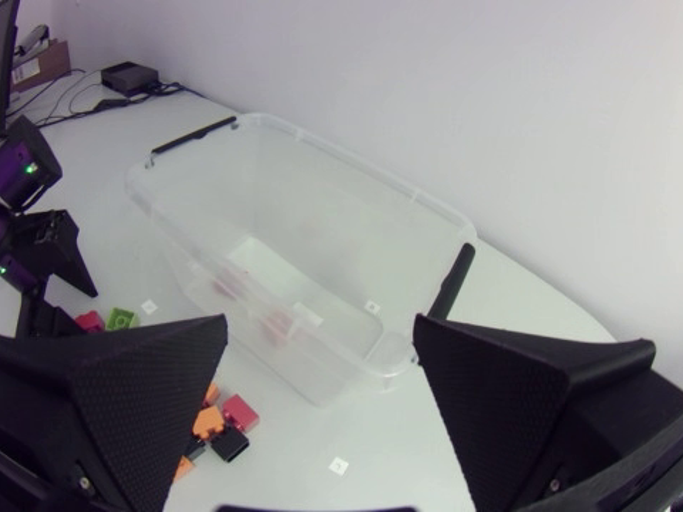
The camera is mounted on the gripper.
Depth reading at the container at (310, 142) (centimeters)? 33.0 centimetres
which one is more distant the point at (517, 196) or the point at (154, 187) the point at (517, 196)
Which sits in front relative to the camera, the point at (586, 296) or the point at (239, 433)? the point at (239, 433)
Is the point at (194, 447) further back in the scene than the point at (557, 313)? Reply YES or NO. NO
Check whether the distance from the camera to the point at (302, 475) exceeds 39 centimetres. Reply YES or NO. NO
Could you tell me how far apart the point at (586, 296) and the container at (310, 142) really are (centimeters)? 58.9 centimetres
